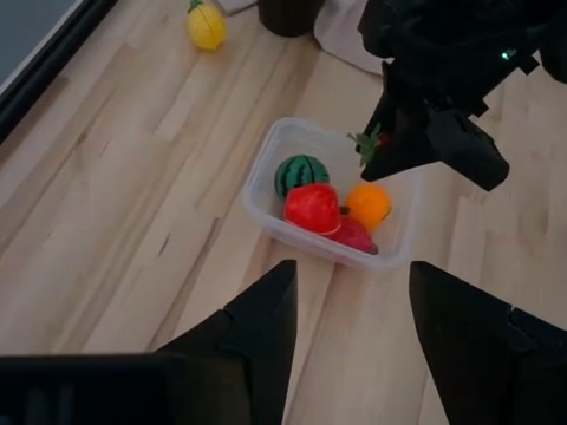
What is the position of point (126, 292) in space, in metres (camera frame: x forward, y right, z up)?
(0.404, -0.158, -0.081)

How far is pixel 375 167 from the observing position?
318mm

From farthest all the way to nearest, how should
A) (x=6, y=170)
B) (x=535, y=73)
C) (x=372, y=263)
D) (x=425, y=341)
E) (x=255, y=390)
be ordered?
(x=535, y=73) → (x=6, y=170) → (x=372, y=263) → (x=425, y=341) → (x=255, y=390)

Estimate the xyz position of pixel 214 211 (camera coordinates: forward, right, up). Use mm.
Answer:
(447, -78, 1)

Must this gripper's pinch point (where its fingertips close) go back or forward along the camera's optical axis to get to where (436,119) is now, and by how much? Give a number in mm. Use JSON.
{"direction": "forward", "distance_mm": 125}

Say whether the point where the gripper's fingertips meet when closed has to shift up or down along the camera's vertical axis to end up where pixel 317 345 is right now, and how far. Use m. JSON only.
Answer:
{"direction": "down", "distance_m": 0.124}

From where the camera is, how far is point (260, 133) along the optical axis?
0.49 metres

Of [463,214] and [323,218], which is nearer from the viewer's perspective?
[323,218]

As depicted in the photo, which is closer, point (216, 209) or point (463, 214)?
point (216, 209)

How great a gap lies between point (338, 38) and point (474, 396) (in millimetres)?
579

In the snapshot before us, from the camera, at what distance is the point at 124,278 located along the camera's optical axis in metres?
0.41

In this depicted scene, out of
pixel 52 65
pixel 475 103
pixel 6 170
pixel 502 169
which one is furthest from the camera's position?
pixel 52 65

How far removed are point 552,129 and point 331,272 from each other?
17.81 inches

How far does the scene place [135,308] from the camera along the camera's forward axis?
0.40 metres

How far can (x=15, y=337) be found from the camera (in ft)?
1.24

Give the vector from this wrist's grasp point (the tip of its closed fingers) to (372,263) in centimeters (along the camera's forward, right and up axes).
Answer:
(26.0, 6.7, -3.0)

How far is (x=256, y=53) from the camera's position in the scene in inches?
21.10

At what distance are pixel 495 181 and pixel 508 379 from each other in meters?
0.21

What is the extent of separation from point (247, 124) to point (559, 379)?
1.555 feet

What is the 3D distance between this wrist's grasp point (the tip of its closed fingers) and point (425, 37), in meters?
0.19

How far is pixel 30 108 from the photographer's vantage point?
45.8cm

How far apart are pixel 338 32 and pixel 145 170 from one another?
345 mm

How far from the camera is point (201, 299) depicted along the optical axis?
41.2 cm

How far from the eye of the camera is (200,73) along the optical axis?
1.675 feet

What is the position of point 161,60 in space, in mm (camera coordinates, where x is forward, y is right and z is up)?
(509, -156, 195)

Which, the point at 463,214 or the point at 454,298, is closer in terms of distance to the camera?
the point at 454,298

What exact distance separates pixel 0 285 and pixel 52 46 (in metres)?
0.28
